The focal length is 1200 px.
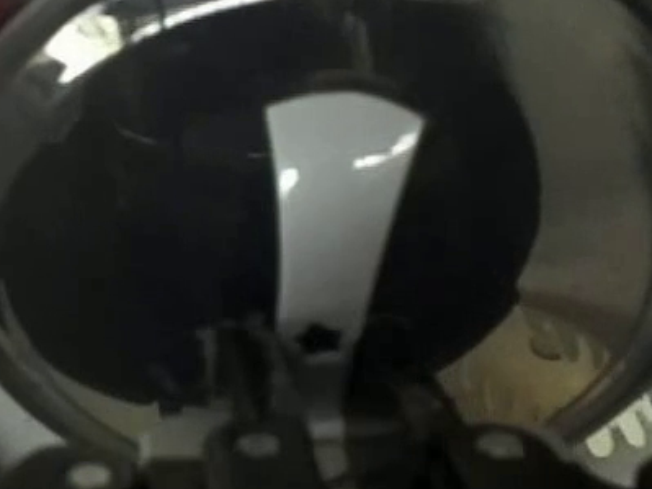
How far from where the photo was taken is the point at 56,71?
6.42 inches

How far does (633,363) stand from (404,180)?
5.5cm

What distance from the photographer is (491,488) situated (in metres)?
0.123

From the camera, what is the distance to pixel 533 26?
0.551ft

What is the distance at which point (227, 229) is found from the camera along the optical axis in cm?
17.4

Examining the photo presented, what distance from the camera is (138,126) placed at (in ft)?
0.547

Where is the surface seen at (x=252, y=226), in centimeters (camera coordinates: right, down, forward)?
(-1.1, -0.3, 17.3)

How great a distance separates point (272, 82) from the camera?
0.165 meters

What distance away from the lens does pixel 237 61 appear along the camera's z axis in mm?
163

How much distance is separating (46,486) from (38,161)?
0.068 m

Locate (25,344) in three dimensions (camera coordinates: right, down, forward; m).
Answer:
(-0.047, 0.016, 0.185)

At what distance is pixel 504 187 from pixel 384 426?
4.7 centimetres

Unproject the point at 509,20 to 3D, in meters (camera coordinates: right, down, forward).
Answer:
(0.023, -0.030, 0.167)

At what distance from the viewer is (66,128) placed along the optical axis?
0.167 meters

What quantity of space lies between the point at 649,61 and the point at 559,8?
15 mm

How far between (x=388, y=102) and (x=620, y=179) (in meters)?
0.037

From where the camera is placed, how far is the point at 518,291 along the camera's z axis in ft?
0.617

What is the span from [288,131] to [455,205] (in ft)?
0.094
